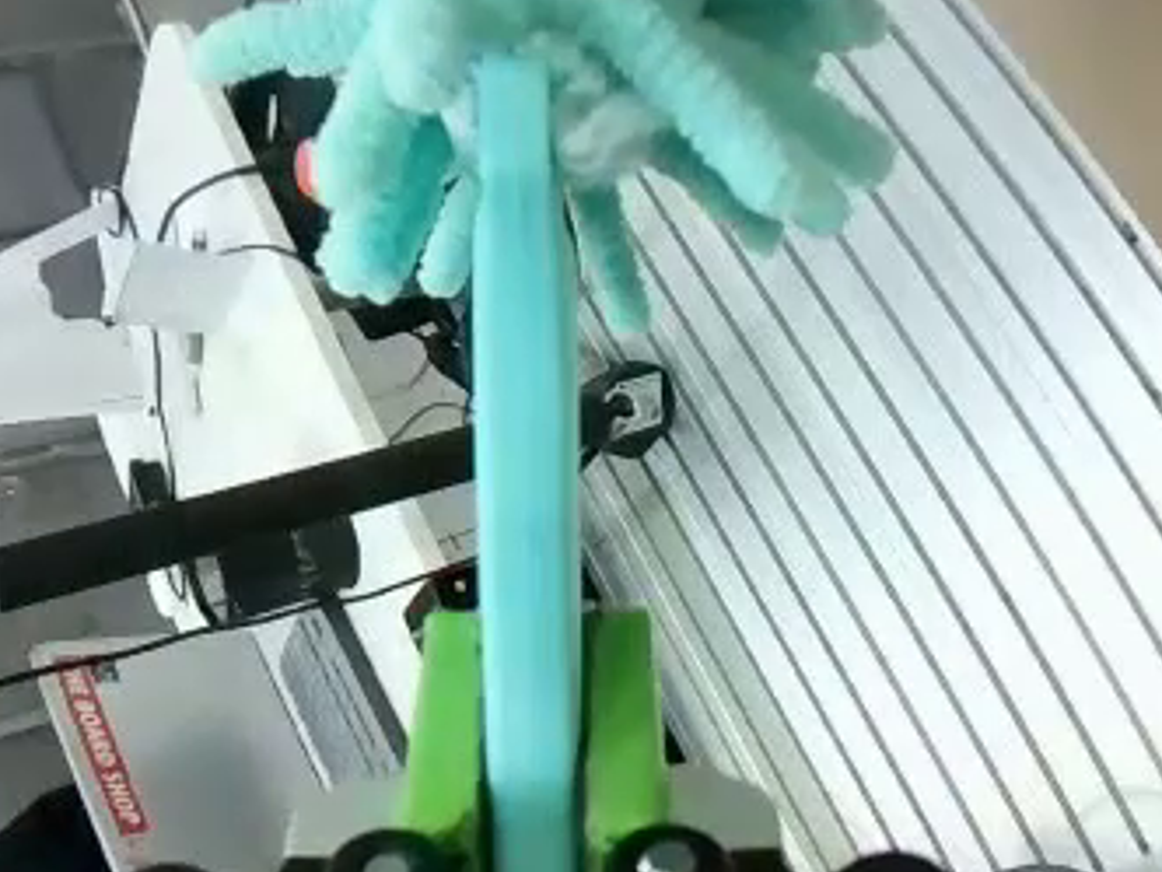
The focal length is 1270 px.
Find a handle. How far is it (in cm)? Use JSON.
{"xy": [523, 509], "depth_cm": 12.5}
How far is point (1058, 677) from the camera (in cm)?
49.7
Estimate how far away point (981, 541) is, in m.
0.523
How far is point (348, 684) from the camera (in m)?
0.851
